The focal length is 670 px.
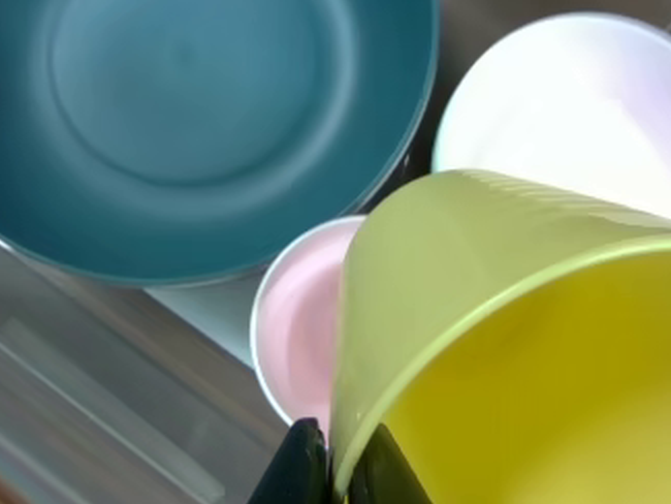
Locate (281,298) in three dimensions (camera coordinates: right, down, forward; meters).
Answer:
(-0.018, 0.016, 0.232)

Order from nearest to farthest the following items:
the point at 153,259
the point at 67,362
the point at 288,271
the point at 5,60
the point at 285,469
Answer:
the point at 285,469
the point at 288,271
the point at 153,259
the point at 5,60
the point at 67,362

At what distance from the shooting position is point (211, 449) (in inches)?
11.76

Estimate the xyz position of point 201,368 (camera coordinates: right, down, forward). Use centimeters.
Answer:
(-5.9, 5.1, 30.1)

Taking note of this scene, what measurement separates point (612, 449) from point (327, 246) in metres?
0.116

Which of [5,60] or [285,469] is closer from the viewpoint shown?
[285,469]

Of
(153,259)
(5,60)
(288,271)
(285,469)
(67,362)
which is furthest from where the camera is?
(67,362)

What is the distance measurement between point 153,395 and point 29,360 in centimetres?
5.6

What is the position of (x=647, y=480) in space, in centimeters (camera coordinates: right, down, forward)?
(6.2, 4.5, 13.4)

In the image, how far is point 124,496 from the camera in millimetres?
296

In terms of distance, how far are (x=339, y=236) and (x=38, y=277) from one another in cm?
15.3

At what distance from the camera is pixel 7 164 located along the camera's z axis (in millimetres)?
260

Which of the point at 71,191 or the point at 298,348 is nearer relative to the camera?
the point at 298,348

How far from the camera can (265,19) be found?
0.291 m

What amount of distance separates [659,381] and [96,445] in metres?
0.241

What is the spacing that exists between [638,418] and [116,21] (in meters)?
0.257

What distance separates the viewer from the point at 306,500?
70 mm

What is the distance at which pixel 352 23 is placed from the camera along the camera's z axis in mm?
281

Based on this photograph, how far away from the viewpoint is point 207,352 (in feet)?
0.988

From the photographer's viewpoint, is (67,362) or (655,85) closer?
(655,85)

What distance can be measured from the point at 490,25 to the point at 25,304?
252mm

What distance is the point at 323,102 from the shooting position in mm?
285

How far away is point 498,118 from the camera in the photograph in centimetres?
25.1
